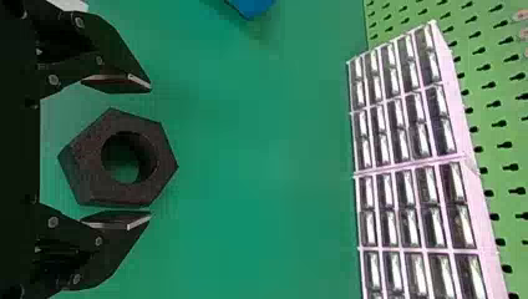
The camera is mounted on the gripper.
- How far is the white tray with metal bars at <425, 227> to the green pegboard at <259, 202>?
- 33.0 centimetres
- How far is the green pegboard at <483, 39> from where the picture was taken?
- 65.8 centimetres
